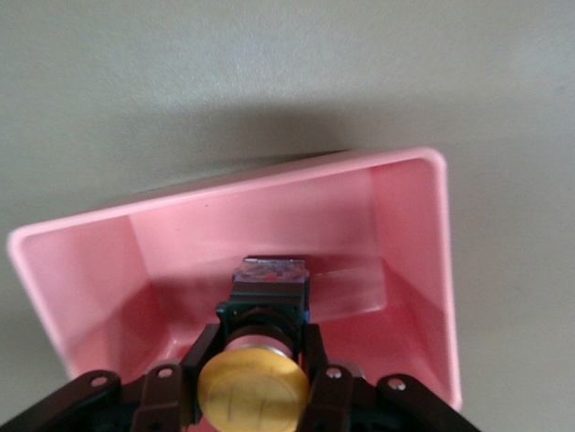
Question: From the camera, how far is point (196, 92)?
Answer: approx. 17.3 centimeters

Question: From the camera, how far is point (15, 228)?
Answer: approx. 19.0 centimeters

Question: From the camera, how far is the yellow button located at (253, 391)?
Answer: approx. 11.4 centimeters

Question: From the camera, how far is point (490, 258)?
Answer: approx. 20.2 centimeters

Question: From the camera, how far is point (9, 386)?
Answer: approx. 21.7 centimeters

